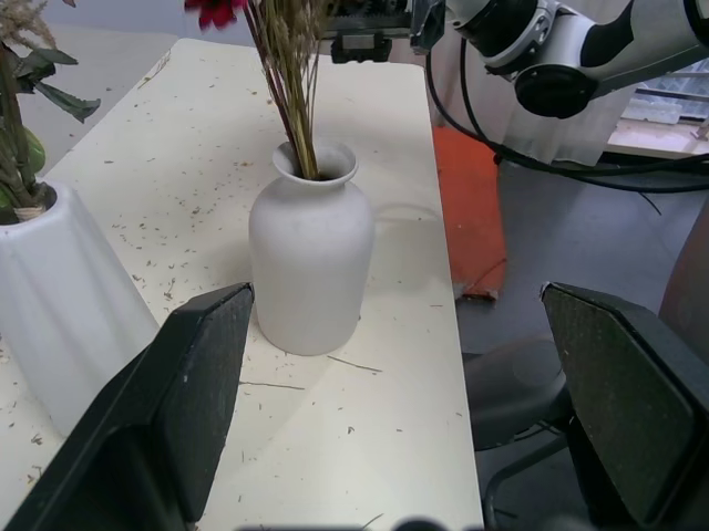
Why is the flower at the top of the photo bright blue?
It isn't blue; it's red.
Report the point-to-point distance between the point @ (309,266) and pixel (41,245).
approx 123 mm
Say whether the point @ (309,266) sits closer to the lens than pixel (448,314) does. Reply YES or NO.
YES
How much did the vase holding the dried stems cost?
The photo can't tell me what it cost.
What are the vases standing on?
A white tabletop scattered with plant debris.
